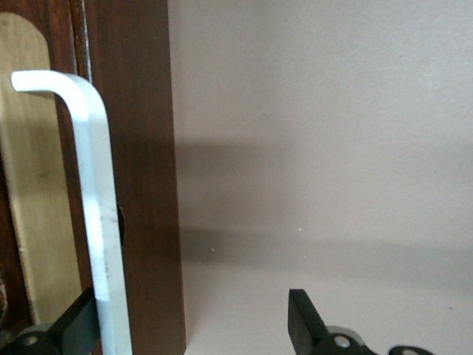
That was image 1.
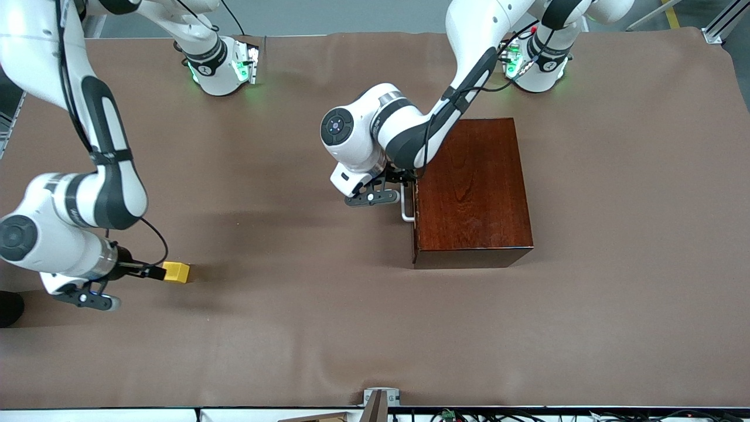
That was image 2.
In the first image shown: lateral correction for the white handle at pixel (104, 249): left
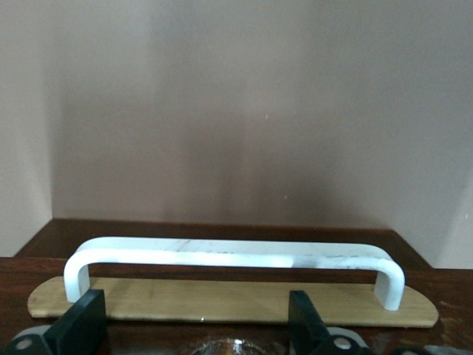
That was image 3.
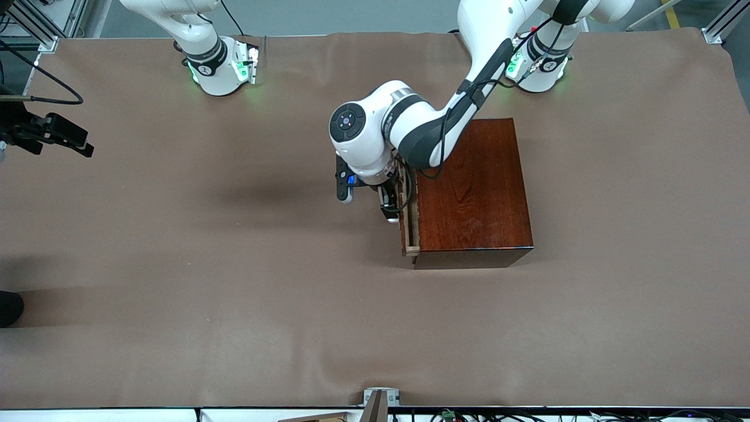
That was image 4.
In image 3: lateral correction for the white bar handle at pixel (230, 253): right
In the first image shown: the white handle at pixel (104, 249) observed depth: 12.5 cm
